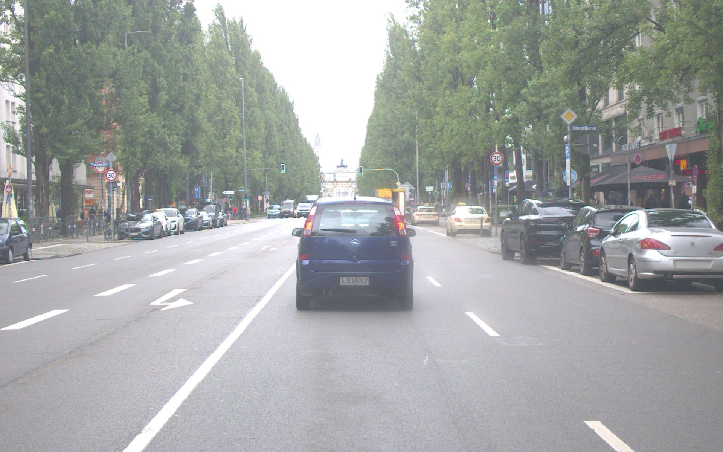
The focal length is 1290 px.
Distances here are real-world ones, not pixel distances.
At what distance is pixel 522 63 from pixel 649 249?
1455 inches

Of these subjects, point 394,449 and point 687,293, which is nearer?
point 394,449

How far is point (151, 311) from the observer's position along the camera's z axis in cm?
1819

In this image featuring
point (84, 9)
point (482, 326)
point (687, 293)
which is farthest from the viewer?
point (84, 9)

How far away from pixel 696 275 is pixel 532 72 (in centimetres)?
4198

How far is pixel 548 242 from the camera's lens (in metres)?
31.6

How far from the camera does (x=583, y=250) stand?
28647 mm

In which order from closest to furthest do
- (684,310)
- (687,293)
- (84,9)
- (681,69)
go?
(684,310) → (687,293) → (681,69) → (84,9)

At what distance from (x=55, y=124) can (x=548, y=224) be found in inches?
1604

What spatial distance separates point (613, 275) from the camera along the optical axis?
81.4ft

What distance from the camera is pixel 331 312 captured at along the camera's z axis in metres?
17.8

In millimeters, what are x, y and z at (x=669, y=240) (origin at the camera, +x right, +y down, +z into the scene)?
(5175, 323, 21491)

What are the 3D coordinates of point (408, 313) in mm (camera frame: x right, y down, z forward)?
(678, 1254, 17741)

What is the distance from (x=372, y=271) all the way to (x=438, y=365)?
5120 mm

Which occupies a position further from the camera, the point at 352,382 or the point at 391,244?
the point at 391,244

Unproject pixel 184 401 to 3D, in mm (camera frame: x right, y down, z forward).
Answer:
(-1338, 1369, 9897)

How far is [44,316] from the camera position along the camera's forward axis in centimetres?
1789

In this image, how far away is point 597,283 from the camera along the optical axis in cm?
2460

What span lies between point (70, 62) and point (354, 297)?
51.9 metres

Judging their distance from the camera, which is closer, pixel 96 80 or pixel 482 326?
pixel 482 326

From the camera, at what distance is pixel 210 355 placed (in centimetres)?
1297

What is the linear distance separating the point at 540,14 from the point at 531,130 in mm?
5553

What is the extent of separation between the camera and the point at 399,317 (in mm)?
17353
